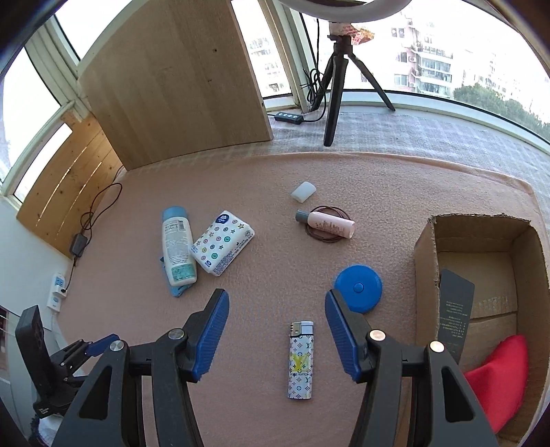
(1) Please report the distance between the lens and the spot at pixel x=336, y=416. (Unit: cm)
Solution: 14.7cm.
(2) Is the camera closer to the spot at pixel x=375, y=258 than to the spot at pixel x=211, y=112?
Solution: yes
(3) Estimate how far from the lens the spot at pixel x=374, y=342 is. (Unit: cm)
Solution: That's 6.9cm.
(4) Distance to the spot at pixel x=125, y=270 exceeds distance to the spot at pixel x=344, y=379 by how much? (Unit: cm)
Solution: About 16.9cm.
